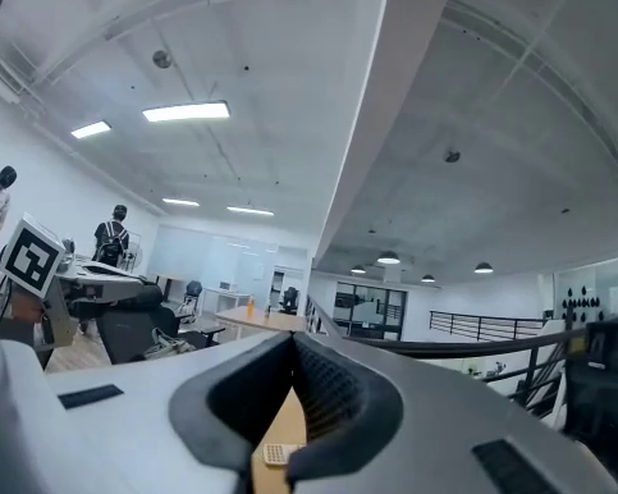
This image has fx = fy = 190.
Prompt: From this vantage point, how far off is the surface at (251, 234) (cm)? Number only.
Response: 555.1

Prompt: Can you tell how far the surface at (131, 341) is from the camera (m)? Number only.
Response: 0.727

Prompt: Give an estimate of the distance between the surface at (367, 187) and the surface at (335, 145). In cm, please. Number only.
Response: 125.4

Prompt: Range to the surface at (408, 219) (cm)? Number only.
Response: 482.5

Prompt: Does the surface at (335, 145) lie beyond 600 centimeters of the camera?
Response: no

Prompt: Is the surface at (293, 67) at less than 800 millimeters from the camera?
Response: no

